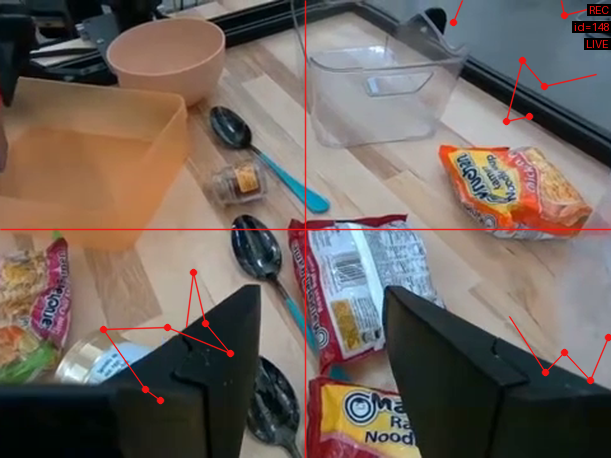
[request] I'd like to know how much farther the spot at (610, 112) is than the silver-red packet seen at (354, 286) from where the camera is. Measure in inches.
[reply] 65.2 inches
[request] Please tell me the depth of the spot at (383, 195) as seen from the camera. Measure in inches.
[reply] 17.7 inches
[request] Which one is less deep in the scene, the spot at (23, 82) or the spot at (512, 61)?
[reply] The spot at (23, 82)
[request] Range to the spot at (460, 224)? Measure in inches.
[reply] 16.7 inches
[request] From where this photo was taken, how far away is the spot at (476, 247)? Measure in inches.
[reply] 16.0 inches
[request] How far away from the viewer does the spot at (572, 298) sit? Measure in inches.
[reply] 13.6 inches
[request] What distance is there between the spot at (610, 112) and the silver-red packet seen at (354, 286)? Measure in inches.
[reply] 87.7 inches
